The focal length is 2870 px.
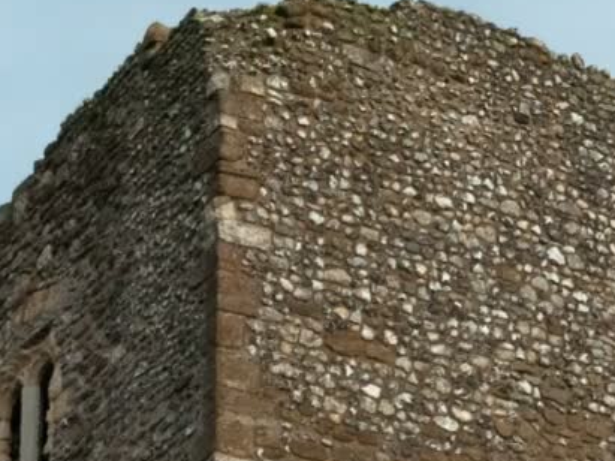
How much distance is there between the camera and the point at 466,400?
56.0ft

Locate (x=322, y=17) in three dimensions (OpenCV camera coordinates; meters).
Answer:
(0.09, -1.32, 17.75)

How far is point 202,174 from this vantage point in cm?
1695

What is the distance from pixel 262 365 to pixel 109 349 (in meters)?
1.44

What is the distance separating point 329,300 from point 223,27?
1.90 metres

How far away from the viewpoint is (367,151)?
1741cm

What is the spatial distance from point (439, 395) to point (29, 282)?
328cm

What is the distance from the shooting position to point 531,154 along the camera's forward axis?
1814 centimetres

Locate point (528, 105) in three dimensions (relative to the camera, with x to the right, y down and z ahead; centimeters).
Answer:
(141, -80, 1832)

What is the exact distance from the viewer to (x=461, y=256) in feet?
57.3

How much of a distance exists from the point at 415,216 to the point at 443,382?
107cm

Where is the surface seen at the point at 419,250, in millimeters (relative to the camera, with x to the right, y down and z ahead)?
(676, 122, 17305)

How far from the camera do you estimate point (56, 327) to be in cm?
1831

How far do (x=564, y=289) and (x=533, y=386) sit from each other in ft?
2.48

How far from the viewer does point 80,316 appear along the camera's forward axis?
59.2ft

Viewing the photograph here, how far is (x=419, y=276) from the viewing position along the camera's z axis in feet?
56.5

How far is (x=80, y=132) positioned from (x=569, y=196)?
3253mm

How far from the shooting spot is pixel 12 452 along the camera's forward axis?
61.3ft
